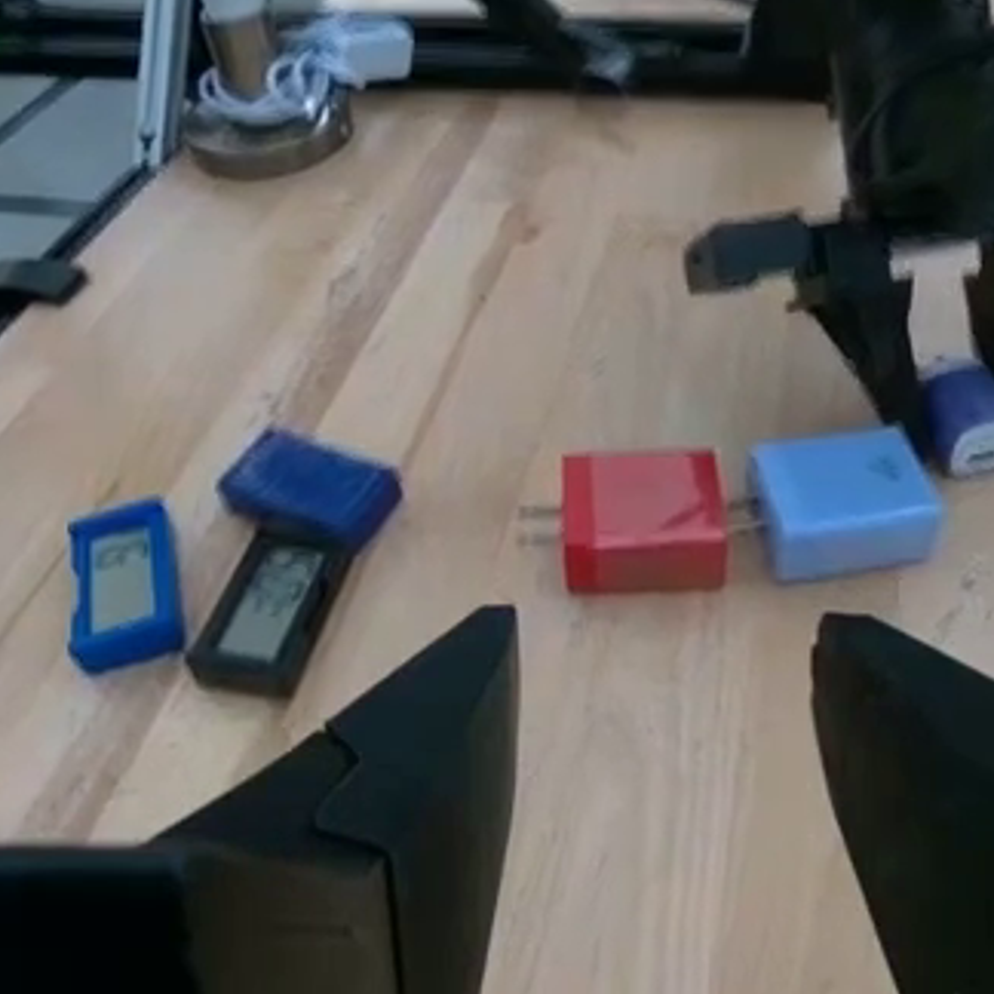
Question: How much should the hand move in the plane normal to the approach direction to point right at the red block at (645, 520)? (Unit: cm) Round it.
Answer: The gripper should go 1 centimeter right and 7 centimeters down.

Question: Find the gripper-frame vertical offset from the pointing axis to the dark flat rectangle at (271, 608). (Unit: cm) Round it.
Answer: Shift 10 centimeters down.

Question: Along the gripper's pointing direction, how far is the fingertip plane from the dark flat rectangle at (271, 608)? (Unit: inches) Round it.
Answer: Roughly 8 inches.

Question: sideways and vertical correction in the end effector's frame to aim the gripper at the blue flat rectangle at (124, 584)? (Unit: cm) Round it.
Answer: You'd move 17 centimeters left and 10 centimeters down.

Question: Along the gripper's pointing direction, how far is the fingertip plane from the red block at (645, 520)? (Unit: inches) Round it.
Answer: Roughly 8 inches.

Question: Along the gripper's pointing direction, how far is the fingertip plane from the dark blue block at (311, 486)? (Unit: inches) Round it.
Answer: Roughly 10 inches.

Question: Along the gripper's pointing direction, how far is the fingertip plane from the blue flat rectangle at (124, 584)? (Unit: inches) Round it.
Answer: Roughly 8 inches.

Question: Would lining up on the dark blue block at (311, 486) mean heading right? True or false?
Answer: False

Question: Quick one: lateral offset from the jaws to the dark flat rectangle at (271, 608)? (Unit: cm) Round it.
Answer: 11 centimeters left, more or less.

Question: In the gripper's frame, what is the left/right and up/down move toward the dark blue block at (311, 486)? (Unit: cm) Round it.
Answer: Move 11 centimeters left and 8 centimeters down.

